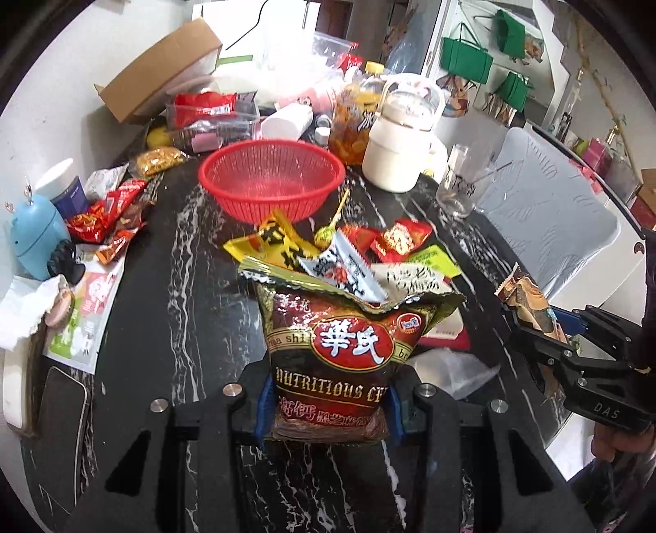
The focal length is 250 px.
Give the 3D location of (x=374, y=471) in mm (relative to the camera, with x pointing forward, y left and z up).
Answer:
(146, -36, -146)

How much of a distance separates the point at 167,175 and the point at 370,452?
1.538ft

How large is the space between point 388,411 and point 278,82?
66.1 centimetres

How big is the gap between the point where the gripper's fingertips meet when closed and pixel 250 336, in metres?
0.10

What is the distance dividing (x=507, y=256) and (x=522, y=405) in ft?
0.84

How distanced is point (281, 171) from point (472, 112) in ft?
7.40

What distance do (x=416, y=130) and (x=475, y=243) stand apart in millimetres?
195

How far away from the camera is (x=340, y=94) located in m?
0.35

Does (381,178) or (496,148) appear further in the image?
(496,148)

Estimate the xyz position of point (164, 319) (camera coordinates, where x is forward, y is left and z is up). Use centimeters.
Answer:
(19.4, 14.8, -3.8)

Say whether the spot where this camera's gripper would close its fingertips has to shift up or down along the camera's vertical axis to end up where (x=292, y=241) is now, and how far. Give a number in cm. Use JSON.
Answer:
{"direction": "up", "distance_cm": 6.9}

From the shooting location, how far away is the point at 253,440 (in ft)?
0.20

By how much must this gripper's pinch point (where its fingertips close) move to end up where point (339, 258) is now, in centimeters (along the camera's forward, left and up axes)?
(8.7, -1.1, 5.1)

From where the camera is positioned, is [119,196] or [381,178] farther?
[381,178]

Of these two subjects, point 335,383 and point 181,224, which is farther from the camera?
point 181,224

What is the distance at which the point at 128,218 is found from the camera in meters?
0.24

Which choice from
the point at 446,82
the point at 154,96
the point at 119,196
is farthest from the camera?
the point at 446,82

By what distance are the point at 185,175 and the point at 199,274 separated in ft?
0.73

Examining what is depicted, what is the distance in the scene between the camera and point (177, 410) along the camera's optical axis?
0.07 metres

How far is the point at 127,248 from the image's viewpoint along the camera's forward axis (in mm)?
233

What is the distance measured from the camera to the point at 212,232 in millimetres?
272

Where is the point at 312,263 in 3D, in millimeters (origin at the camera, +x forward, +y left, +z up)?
(215, 12, 12)

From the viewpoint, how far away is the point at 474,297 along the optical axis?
0.895 feet

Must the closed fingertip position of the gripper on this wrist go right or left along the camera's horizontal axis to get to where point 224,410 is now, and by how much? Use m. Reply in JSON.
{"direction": "left", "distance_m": 0.031}

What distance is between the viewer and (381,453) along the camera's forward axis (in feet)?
0.51

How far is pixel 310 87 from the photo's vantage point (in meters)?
0.49

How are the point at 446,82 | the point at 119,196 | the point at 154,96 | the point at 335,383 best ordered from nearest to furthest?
the point at 335,383 < the point at 119,196 < the point at 154,96 < the point at 446,82
